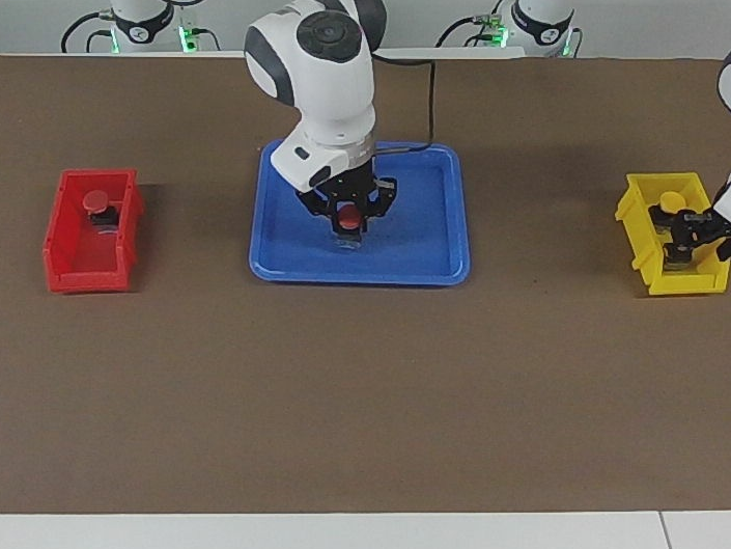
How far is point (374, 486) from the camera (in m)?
0.80
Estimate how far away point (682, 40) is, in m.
2.09
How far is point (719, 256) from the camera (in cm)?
93.3
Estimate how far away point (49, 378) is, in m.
0.88
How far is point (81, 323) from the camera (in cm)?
92.2
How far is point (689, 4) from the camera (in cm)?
194.9
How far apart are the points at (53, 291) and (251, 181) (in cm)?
34.3
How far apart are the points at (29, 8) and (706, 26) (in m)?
2.10
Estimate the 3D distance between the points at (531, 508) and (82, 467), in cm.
56.7
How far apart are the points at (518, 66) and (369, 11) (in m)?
0.59
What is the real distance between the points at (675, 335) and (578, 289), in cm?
14.6
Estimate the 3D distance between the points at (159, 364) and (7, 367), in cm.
20.9
